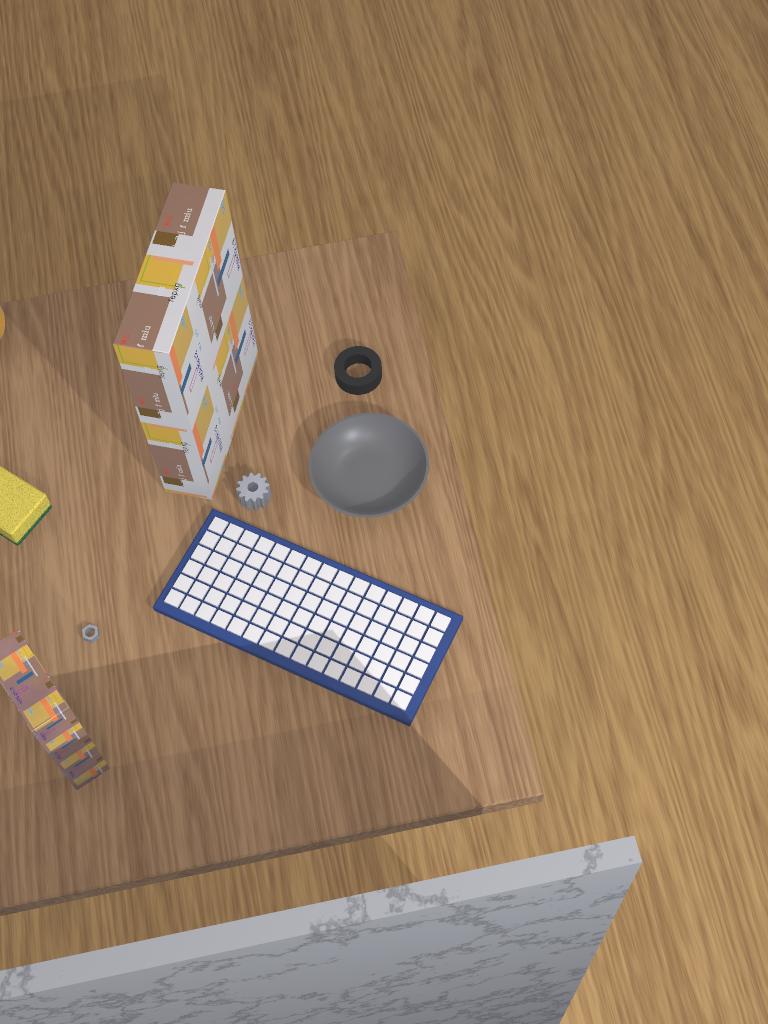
From where the picture was taken, the keyboard at column 310, row 616 is about 1.49 m away.
The additional distance from the camera to the bowl at column 368, row 465, beyond the box at column 48, row 712, is 0.31 m.
Measured in 3D, the distance from the keyboard at column 310, row 616 to the bowl at column 368, row 465 is 0.20 m.
Measured point to point, the box at column 48, row 712 and the point at column 274, row 626 are 0.29 m apart.
From the viewpoint of this photo, the point at column 11, row 367 is 1.67 m away.
From the lens, the point at column 705, row 448 is about 2.36 m away.
Measured from the camera, the closer of the point at column 186, row 229 and the point at column 623, row 426 is the point at column 186, row 229.
